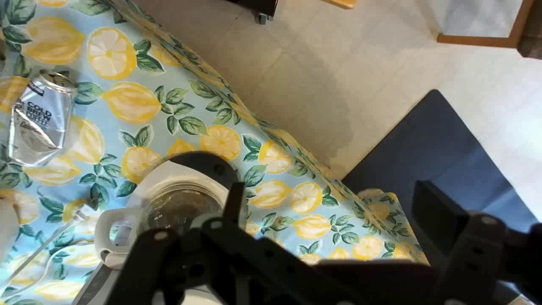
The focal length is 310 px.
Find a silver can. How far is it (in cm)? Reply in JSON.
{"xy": [42, 108], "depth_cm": 46.9}
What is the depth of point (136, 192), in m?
0.563
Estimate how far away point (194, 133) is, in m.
0.574
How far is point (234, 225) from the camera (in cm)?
11.4
